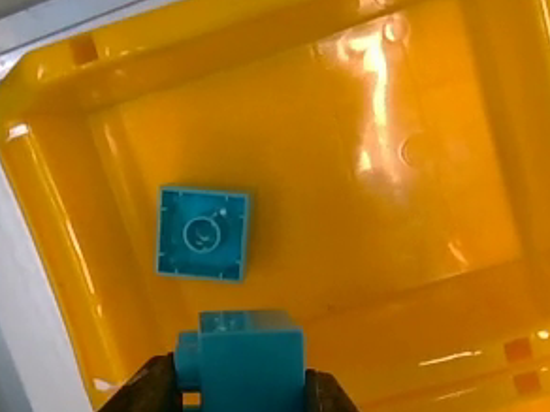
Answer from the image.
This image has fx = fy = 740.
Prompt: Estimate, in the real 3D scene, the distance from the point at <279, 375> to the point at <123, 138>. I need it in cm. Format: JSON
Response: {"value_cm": 16.5}

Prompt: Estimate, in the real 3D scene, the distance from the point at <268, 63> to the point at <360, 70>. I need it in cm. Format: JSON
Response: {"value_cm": 3.3}

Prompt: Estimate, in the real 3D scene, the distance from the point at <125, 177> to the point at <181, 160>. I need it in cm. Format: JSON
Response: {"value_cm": 2.2}

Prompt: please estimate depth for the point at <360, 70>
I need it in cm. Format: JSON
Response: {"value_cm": 27.0}

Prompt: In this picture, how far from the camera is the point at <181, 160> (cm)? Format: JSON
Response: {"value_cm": 27.8}

